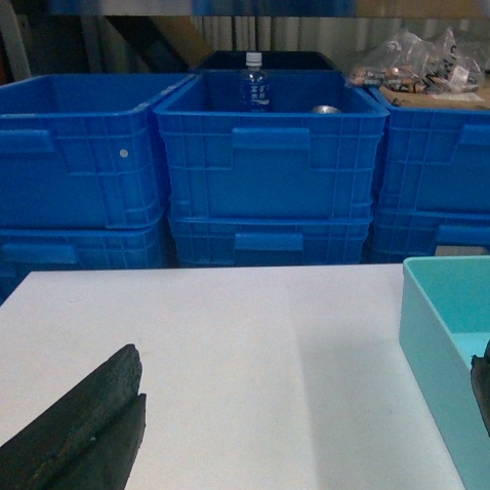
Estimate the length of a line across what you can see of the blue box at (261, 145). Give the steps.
Physical size ≈ 29.0 cm
Endpoints: (166, 145), (377, 145)
Apparent size = 377 - 166 = 211 px
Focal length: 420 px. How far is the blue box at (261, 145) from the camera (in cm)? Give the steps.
Distance = focal length × physical size / apparent size = 420 × 29.0 / 211 = 57.7 cm
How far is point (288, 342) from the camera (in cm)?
47.0
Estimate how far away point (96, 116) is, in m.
0.502
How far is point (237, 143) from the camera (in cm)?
55.0
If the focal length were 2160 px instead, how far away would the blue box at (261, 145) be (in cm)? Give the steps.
Distance = focal length × physical size / apparent size = 2160 × 29.0 / 211 = 296.9 cm
